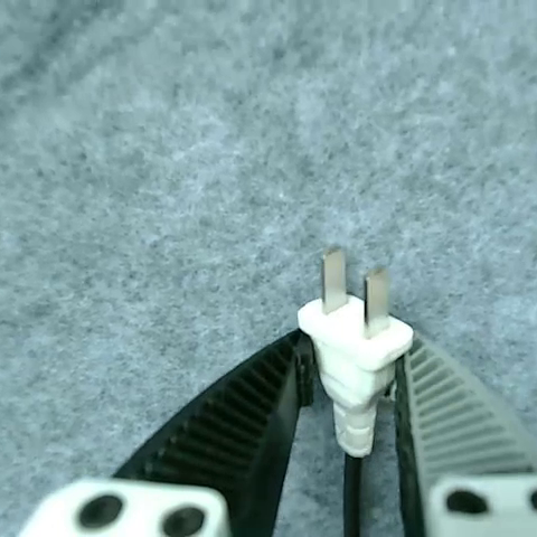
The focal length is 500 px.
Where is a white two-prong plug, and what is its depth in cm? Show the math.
Location: (359, 341)
Edge pixels: (317, 363), (412, 331)
Size in the image = sqrt((412 - 317)**2 + (363 - 331)**2) = 100 px
Physical size ~ 2.4 cm
Distance from the camera = focal length * physical size / size in the image = 500 * 2.4 / 100 = 12.0 cm
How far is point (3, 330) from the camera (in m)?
0.13
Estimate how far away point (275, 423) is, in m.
0.10
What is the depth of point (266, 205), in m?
0.11
